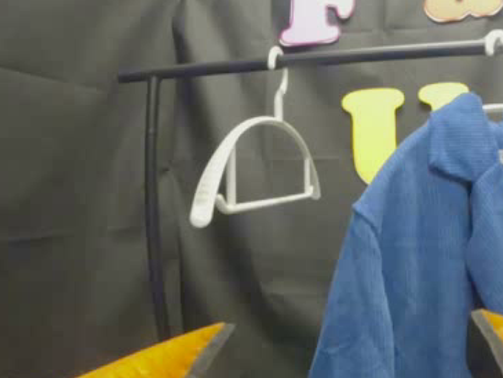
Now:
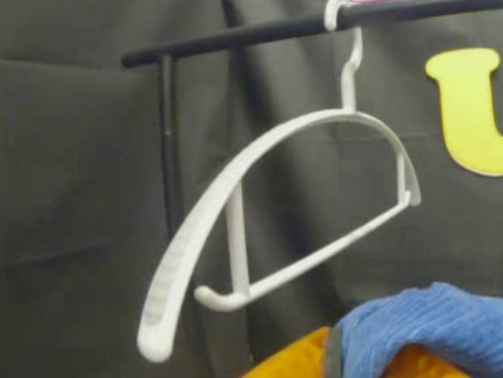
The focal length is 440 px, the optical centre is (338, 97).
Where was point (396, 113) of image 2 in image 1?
[315, 139]
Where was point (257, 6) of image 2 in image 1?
[203, 39]
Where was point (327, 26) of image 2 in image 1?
[268, 67]
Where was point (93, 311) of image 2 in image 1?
[50, 291]
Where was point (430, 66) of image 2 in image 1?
[346, 102]
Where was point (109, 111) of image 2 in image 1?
[76, 120]
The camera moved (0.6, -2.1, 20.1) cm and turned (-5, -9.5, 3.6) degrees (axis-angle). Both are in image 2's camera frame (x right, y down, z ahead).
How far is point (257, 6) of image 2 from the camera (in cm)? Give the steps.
Same point in image 1: (203, 39)
Lens distortion: too large to triangulate
Estimated depth: about 113.2 cm
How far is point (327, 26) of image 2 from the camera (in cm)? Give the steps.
Same point in image 1: (268, 67)
Lens distortion: too large to triangulate
Estimated depth: about 30.5 cm
